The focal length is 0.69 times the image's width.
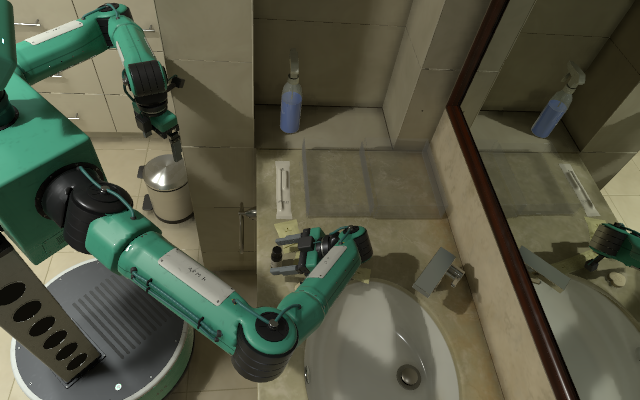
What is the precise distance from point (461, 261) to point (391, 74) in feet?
2.160

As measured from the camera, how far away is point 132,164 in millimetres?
2344

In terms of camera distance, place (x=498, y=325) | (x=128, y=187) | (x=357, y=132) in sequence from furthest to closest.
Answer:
(x=128, y=187) > (x=357, y=132) > (x=498, y=325)

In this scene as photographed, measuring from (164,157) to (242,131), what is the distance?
2.655ft

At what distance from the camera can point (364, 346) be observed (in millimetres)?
1200

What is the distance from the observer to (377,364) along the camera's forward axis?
3.868ft

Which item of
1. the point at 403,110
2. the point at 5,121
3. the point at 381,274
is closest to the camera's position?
the point at 5,121

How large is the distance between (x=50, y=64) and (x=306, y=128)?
74.2 cm

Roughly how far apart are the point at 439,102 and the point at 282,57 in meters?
0.504

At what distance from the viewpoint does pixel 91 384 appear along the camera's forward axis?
4.726 ft

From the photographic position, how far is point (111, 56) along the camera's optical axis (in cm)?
201.1

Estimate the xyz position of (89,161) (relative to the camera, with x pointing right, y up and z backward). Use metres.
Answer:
(-0.451, 0.075, -0.877)

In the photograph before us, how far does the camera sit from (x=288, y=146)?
1.442m

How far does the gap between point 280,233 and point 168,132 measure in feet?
1.298

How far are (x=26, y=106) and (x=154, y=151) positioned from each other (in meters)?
1.576

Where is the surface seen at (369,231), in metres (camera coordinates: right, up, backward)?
(0.141, -0.090, -1.279)

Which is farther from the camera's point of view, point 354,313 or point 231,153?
point 231,153

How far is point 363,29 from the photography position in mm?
1351

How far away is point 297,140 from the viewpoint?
146.3 centimetres

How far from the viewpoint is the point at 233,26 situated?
1081 mm

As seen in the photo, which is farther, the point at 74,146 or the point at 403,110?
the point at 403,110

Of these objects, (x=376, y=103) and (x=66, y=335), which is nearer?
(x=66, y=335)

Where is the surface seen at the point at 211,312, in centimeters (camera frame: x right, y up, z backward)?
(-18.0, -18.6, -74.2)
